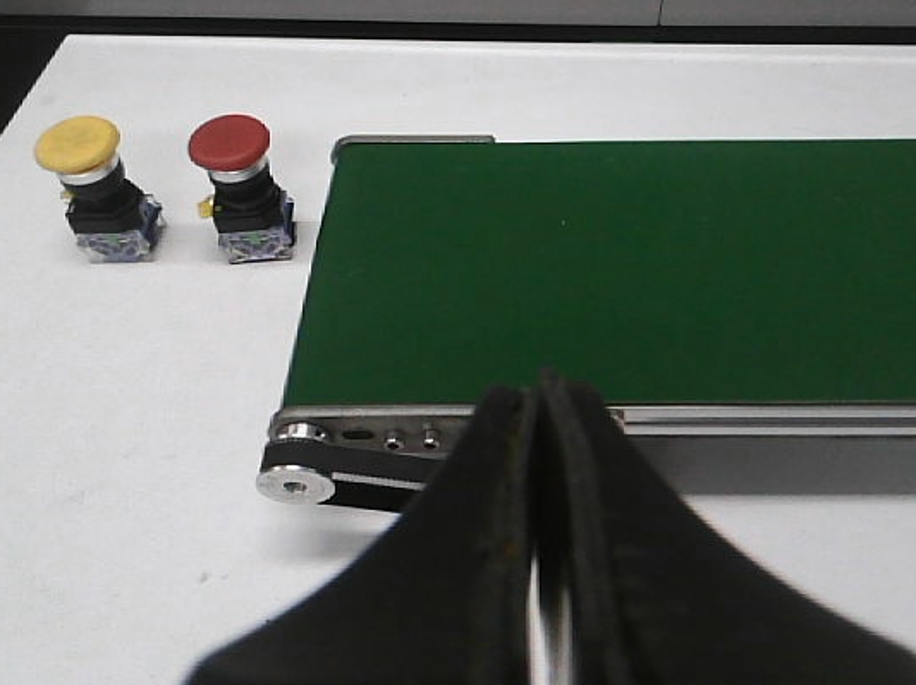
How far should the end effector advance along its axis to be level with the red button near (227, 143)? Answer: 303 mm.
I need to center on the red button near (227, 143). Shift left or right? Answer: That's left.
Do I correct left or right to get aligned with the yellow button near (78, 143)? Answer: Going by the photo, left.
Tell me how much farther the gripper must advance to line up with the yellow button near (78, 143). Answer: Something like 303 mm.
